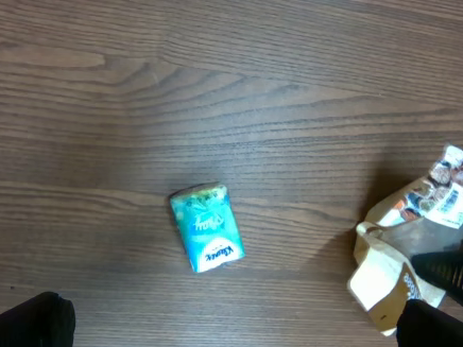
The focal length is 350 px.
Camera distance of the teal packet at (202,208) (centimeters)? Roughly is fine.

~31 centimeters

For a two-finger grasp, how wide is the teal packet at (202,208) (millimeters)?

~50 millimeters

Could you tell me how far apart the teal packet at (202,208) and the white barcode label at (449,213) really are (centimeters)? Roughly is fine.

~23 centimeters

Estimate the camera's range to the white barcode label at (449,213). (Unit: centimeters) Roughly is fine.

~32 centimeters

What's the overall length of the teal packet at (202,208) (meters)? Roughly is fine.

~0.08 meters

